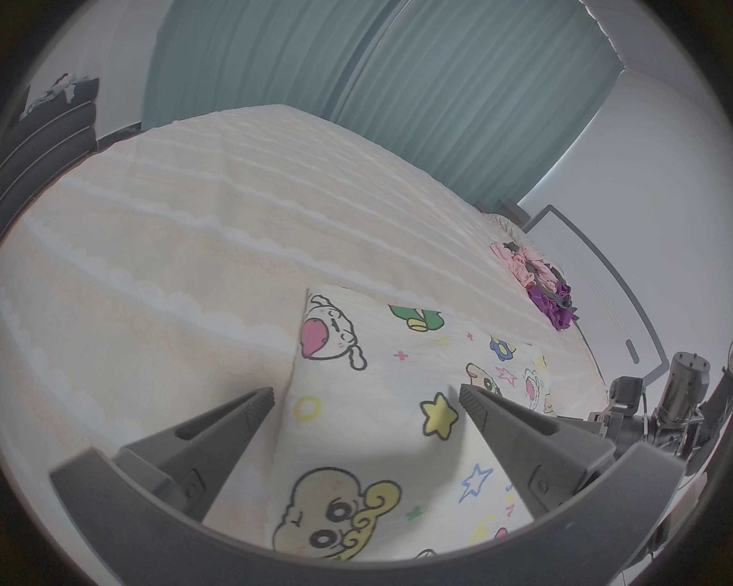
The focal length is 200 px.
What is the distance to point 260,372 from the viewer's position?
9.5 cm

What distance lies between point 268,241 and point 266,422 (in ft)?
0.441

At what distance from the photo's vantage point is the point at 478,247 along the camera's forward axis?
48.3 cm

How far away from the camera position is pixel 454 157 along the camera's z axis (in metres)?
1.242

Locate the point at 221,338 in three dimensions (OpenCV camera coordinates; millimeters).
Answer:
(-81, 25, 95)

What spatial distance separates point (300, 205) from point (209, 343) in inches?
6.93

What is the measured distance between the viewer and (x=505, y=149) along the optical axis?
1149 millimetres

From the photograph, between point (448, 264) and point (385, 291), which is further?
point (448, 264)

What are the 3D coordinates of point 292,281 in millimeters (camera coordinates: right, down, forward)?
(-55, -9, 143)

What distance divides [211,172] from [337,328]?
24.1cm

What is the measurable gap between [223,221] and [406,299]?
0.185m

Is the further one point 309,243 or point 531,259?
point 531,259

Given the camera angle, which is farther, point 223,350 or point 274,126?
point 274,126

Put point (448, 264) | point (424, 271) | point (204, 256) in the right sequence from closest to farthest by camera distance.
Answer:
point (204, 256) → point (424, 271) → point (448, 264)

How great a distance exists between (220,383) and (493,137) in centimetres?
189.1

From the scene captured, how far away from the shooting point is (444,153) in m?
1.221

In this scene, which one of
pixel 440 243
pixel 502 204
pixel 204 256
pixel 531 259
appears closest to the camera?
pixel 204 256

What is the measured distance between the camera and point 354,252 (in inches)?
7.96

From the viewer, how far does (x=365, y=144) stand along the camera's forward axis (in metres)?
0.717

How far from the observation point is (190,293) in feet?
0.323

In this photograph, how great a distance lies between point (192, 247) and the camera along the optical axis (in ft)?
0.377

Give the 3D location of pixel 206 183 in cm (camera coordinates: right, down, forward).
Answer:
(-17.1, -11.9, 16.0)

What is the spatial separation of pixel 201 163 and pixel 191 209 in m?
0.112
